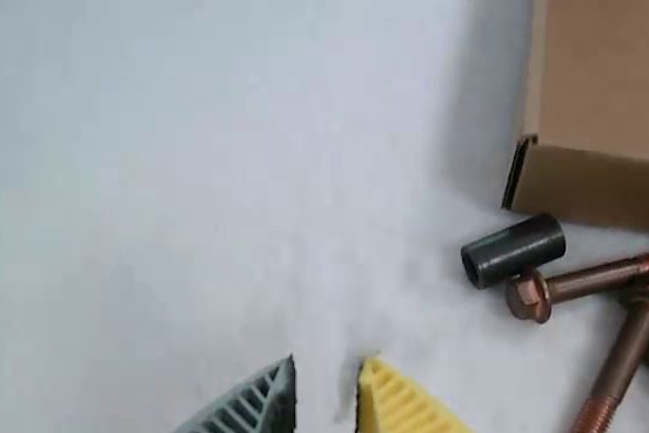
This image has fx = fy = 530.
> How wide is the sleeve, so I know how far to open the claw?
0.018 m
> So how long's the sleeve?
0.038 m
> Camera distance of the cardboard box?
0.235 m
